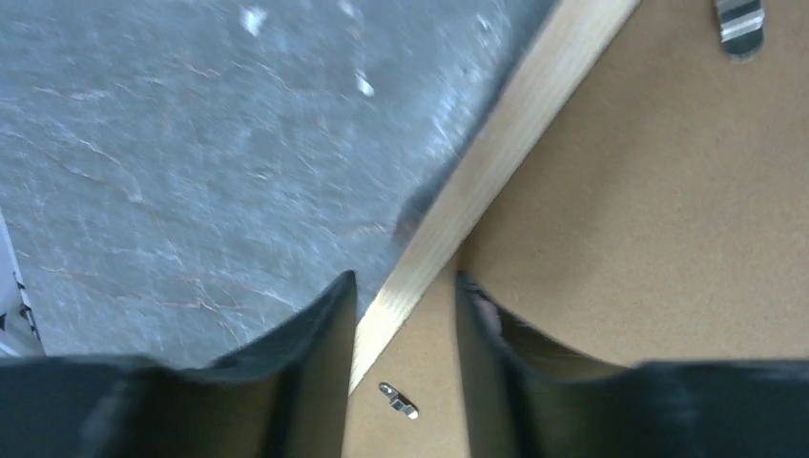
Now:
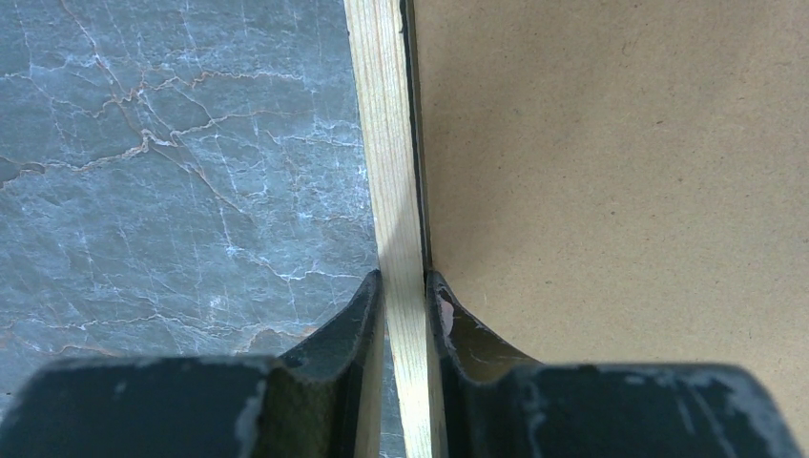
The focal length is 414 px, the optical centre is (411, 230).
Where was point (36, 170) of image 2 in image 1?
[135, 296]
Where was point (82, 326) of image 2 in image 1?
hidden
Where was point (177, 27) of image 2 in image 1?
[219, 257]
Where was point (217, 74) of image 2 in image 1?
[241, 285]
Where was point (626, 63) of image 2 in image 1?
hidden
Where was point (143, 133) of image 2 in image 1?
[197, 299]
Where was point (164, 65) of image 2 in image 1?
[211, 271]
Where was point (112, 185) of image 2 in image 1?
[177, 317]
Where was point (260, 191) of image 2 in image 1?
hidden
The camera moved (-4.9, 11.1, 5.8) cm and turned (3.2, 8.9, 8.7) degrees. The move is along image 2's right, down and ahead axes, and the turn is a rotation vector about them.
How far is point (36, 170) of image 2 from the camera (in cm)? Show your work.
Match in image 1: (135, 296)
Lens distortion: small
Corrected for the turn = (135, 296) rotated by (-3.2, -8.9, -8.7) degrees = (43, 383)
Parallax in y = 383 − 170 = 213 px
Pixels from centre = 383 − 230 = 153 px
Depth = (focal length × move down − pixels from centre × move ahead) ÷ parallax = (414 × 11.1 − 153 × 5.8) ÷ 213 = (4595.4 − 887.4) ÷ 213 = 3708 ÷ 213 = 17.4 cm
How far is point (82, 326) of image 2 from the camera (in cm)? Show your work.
Match in image 1: hidden, so can't triangulate
Depth ≈ 21.0 cm
